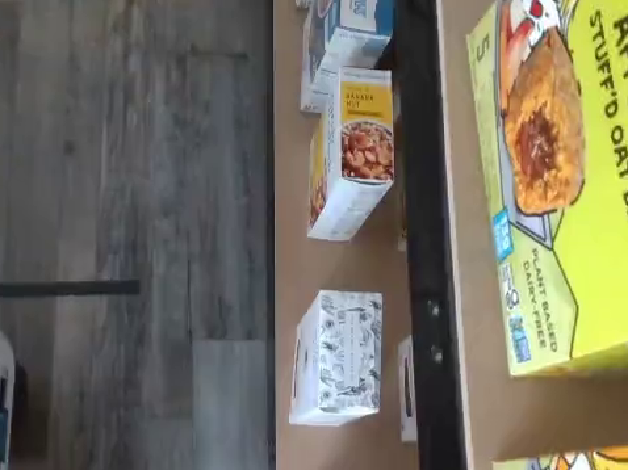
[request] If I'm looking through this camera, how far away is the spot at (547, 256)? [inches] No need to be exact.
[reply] 11 inches
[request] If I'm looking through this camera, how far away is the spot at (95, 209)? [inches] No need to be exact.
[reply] 42 inches
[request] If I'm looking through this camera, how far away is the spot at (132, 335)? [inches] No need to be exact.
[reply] 40 inches
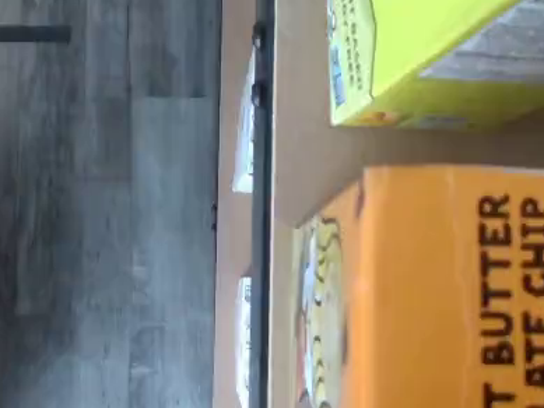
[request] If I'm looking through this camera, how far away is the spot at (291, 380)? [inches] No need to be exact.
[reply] 10 inches
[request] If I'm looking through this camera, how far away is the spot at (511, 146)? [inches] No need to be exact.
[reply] 10 inches
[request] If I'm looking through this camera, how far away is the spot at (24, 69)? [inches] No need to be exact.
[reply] 39 inches
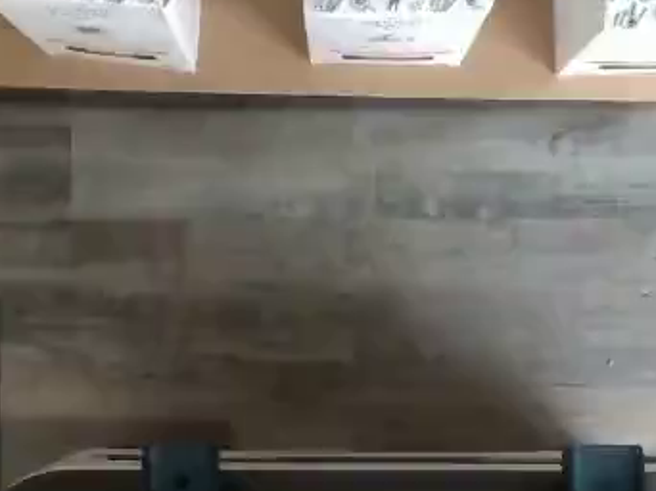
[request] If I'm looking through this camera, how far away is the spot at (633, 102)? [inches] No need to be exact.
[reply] 37 inches
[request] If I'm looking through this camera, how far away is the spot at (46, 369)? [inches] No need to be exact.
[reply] 39 inches
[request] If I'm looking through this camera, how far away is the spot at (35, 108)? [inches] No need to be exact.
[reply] 40 inches
